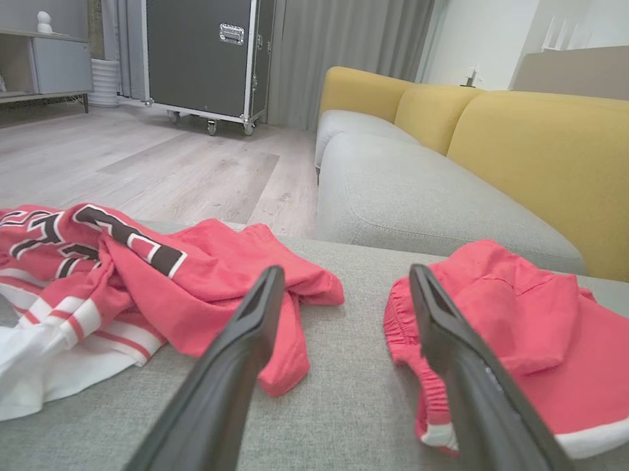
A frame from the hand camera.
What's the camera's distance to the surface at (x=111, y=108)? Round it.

About 277 cm.

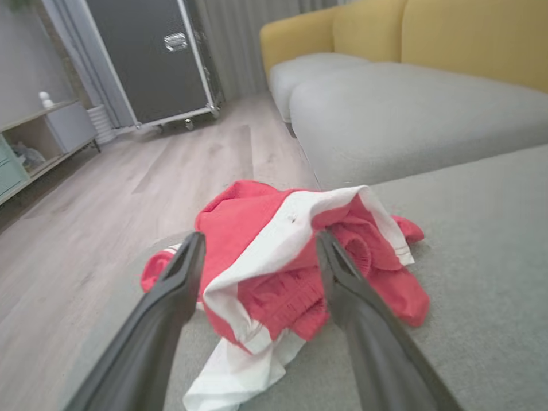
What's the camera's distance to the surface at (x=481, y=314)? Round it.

About 23 cm.

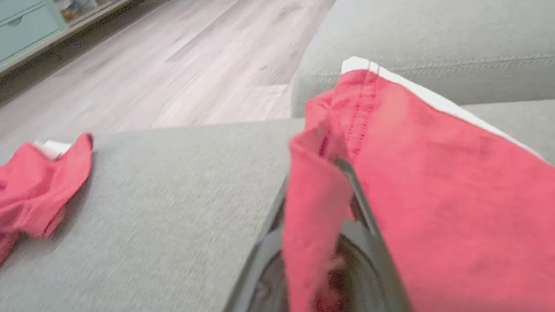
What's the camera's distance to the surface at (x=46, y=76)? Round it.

About 217 cm.

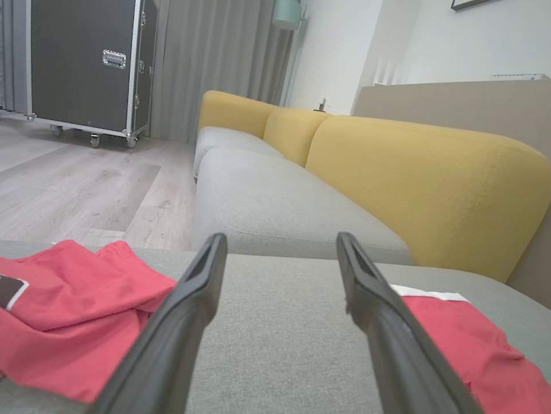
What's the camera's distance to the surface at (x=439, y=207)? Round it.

About 76 cm.

